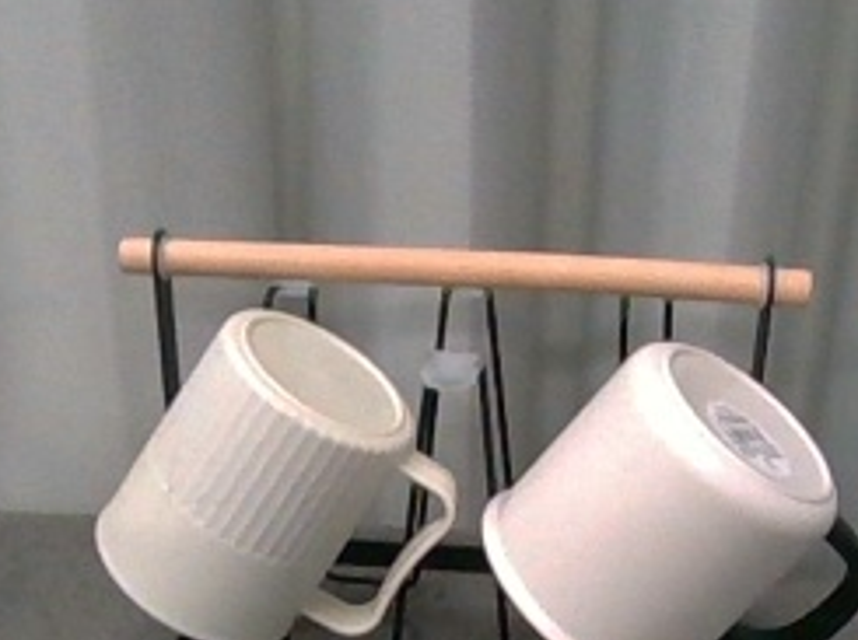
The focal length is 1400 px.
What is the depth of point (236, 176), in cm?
61.1
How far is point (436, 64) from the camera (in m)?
0.576
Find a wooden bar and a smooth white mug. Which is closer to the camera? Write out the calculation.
Wooden bar: at (246, 260), depth ≈ 51.4 cm
Smooth white mug: at (285, 435), depth ≈ 44.9 cm
Compare the depths: 44.9 < 51.4
Closer to the camera: smooth white mug
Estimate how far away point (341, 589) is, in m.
0.544
